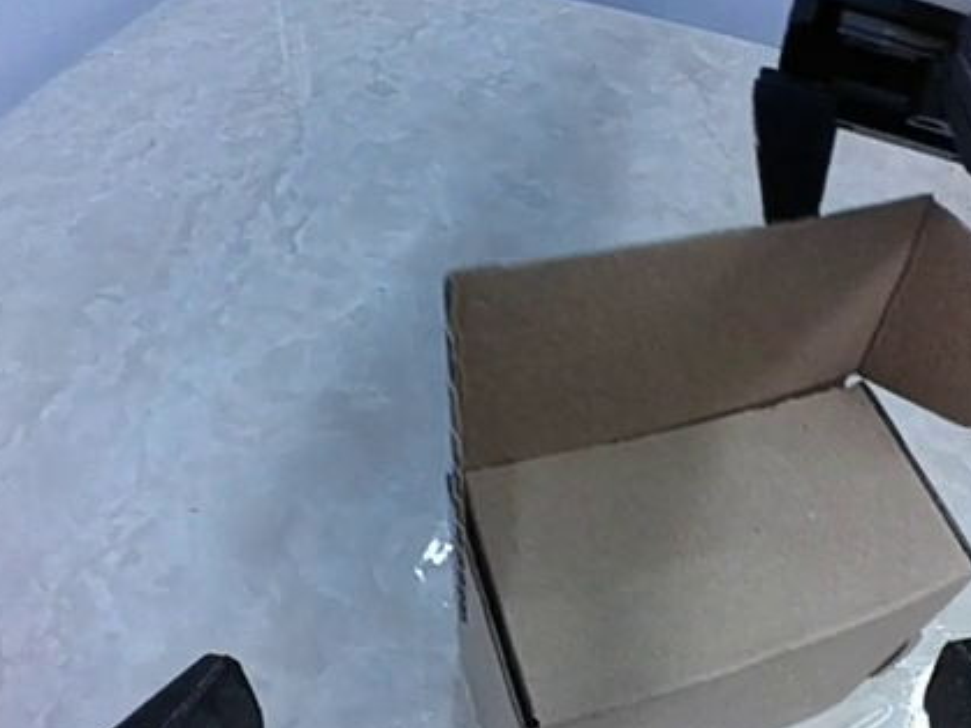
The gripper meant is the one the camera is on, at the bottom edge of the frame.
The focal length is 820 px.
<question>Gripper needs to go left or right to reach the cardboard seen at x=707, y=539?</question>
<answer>Right</answer>
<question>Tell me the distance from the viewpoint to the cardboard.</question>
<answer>16.7 cm</answer>
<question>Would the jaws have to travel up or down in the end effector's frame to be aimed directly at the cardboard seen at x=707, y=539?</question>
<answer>Down</answer>
